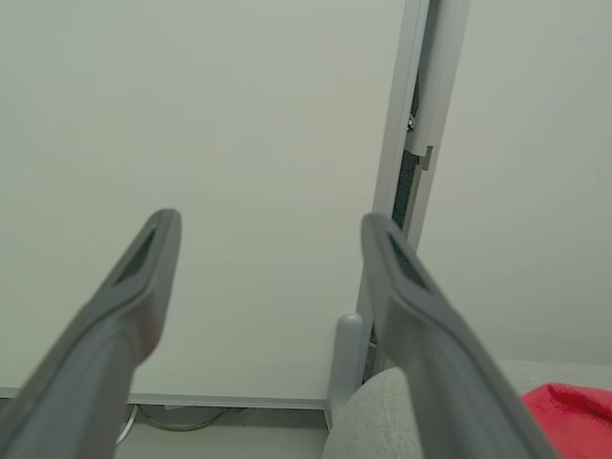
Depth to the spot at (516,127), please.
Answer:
Roughly 24.0 in
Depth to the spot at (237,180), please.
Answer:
Roughly 23.3 in
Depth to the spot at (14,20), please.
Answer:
Roughly 19.2 in
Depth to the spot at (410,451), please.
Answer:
Roughly 13.6 in
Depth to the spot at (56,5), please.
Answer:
Roughly 19.2 in
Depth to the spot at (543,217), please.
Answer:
Roughly 26.2 in
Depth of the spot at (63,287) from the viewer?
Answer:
Roughly 24.4 in
